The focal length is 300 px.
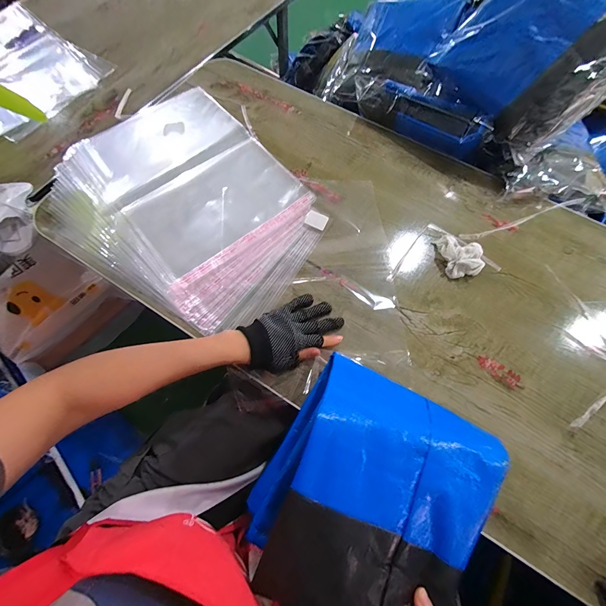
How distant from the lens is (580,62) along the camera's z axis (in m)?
0.473

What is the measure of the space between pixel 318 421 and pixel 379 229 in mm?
375

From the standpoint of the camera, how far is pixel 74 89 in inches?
28.74

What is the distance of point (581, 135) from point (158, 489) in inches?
40.19

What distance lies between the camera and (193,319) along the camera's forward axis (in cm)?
49.0

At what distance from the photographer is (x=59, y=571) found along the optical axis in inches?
7.55

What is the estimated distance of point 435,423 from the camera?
0.361m

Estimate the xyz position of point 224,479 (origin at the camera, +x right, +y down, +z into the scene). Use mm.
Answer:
(-121, 269, 451)

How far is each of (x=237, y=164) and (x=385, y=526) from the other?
63.7 centimetres

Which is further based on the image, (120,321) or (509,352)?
(120,321)

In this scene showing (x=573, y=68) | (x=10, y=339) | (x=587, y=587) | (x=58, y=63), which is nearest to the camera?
(x=587, y=587)

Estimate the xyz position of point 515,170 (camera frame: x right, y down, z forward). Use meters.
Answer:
(0.414, -0.258, 0.574)

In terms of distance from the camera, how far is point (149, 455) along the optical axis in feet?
1.514

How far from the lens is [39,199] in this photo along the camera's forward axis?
59.2 centimetres

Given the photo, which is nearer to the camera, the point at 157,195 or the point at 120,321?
the point at 157,195

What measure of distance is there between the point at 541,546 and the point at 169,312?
624mm

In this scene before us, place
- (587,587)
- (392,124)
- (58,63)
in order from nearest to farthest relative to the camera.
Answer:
1. (587,587)
2. (392,124)
3. (58,63)

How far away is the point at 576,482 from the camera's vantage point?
16.21 inches

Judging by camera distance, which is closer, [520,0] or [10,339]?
[520,0]

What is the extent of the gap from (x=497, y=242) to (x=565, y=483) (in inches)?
15.21

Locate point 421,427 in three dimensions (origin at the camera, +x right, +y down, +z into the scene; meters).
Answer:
(0.143, 0.150, 0.356)

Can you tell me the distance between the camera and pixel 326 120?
65.7 cm

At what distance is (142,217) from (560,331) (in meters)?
0.759
